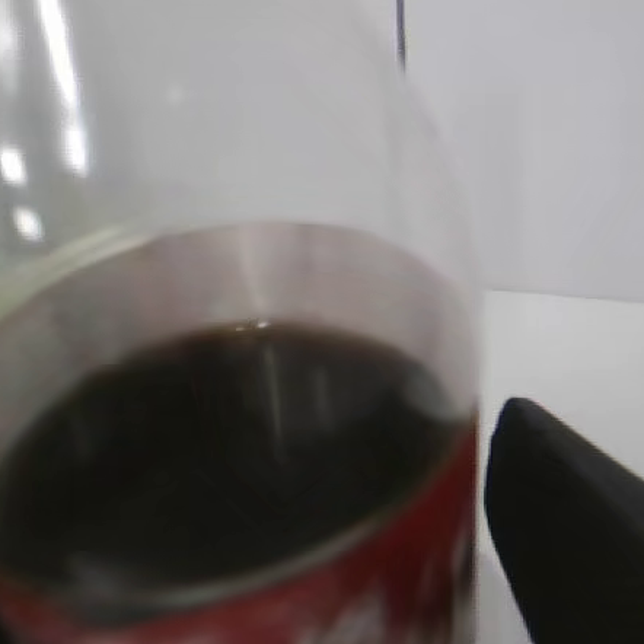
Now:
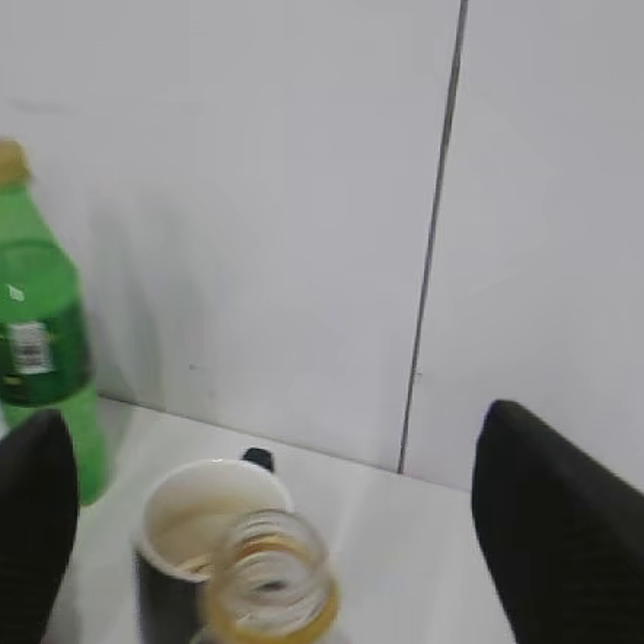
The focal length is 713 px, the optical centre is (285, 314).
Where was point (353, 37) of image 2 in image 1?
out of view
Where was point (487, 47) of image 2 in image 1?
out of view
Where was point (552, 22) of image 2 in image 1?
out of view
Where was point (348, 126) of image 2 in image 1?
out of view
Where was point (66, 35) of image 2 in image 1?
out of view
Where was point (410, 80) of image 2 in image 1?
out of view
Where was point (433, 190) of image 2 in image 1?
out of view
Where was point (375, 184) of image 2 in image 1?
out of view
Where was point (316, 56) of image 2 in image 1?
out of view
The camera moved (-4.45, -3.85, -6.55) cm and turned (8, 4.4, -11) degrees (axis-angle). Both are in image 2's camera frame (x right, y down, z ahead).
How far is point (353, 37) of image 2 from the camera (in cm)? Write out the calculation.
Match in image 1: out of view, so can't triangulate
Depth ≈ 36.4 cm
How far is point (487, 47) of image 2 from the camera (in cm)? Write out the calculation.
Match in image 1: out of view, so can't triangulate
Depth ≈ 34.6 cm
